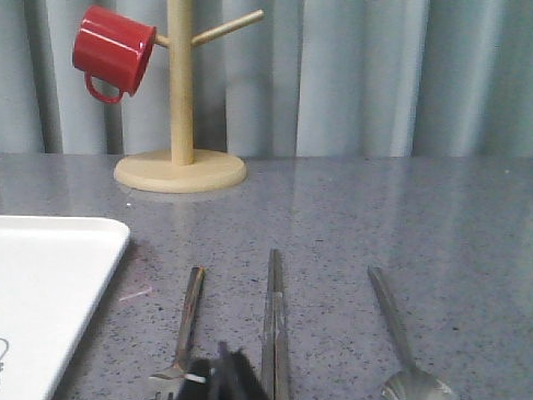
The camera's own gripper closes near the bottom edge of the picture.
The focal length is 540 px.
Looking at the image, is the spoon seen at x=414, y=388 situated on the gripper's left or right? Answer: right
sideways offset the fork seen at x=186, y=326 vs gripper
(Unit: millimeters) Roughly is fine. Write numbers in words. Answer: left by eighteen millimetres
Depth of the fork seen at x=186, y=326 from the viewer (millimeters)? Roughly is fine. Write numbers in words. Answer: three hundred ten millimetres
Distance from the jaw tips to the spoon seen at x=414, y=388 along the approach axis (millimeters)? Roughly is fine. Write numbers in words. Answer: one hundred twenty-two millimetres
